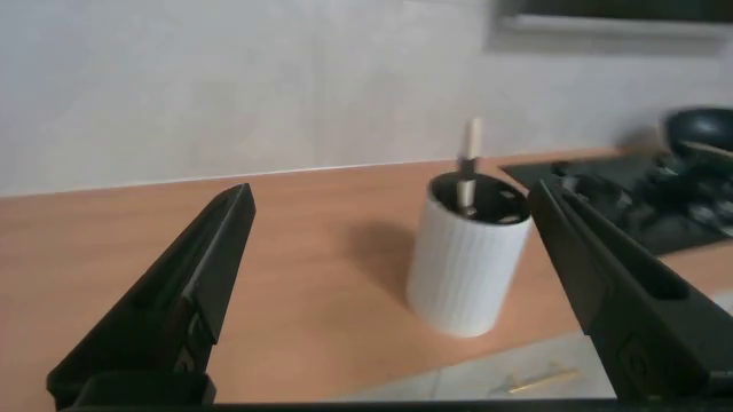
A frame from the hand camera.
Query: What's nearer the camera in this picture, the surface at (262, 143) or the surface at (470, 226)?
Result: surface at (470, 226)
Query: From this vantage point, how far off is the holder located at (469, 269)? Give it in inches.
Result: 19.3
Query: Need the farther of the surface at (599, 42) and the surface at (99, 26) from the camera.
Result: surface at (599, 42)
Query: In this picture, how far from the camera is the surface at (285, 134)? Give it in inches.
Result: 35.4
Query: How far away from the viewer does the surface at (154, 71) sit? Give it in inches.
Result: 29.0
Query: is the camera less than 58 inches away from the surface at (23, 145)
Answer yes or no.
Result: Yes.
Query: Could you work out the distance between the holder located at (469, 269) and the surface at (23, 145)? Give it in inches.
Result: 34.9
